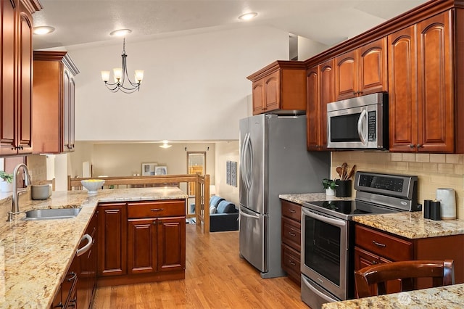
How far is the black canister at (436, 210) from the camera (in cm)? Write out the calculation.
Edge pixels: (435, 200), (435, 220)
Actual size parallel to the image plane: about 13.5 cm
Size in pixels = 220 - 200 = 20 px
Focal length: about 390 px
Depth = focal length * actual size / size in pixels = 390 * 13.5 / 20 = 263.2 cm
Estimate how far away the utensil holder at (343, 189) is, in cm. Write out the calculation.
Edge pixels: (343, 180), (343, 197)
Actual size parallel to the image plane: about 17.4 cm
Size in pixels = 197 - 180 = 17 px
Depth = focal length * actual size / size in pixels = 390 * 17.4 / 17 = 399.2 cm
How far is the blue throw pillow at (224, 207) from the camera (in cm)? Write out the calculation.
Edge pixels: (216, 209), (235, 209)
Actual size parallel to the image plane: about 40.3 cm
Size in pixels = 235 - 216 = 19 px
Depth = focal length * actual size / size in pixels = 390 * 40.3 / 19 = 827.2 cm
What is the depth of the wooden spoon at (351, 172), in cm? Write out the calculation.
Edge pixels: (354, 164), (348, 179)
Actual size parallel to the image plane: about 16.1 cm
Size in pixels = sqrt((354 - 348)^2 + (179 - 164)^2) = 16 px
Depth = focal length * actual size / size in pixels = 390 * 16.1 / 16 = 392.4 cm
